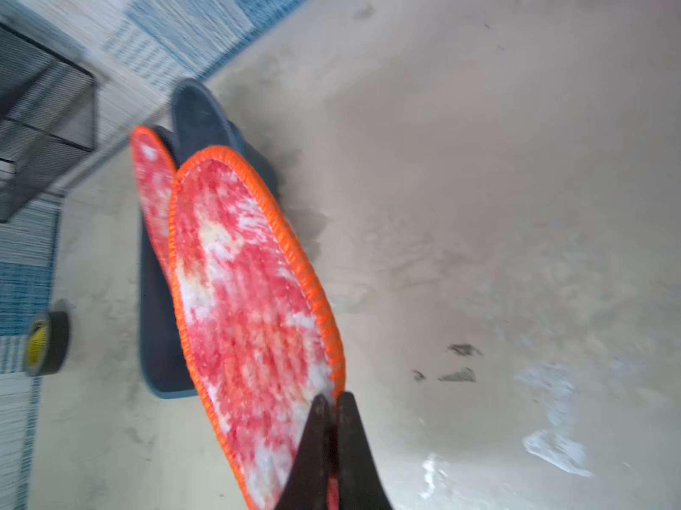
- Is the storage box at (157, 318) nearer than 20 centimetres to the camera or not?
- no
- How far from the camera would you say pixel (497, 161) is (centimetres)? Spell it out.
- twenty-three centimetres
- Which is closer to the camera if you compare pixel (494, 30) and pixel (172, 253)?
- pixel (172, 253)
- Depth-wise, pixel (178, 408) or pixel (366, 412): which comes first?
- pixel (366, 412)
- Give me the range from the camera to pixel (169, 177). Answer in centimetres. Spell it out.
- thirty centimetres
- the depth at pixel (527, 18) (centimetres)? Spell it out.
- twenty-three centimetres
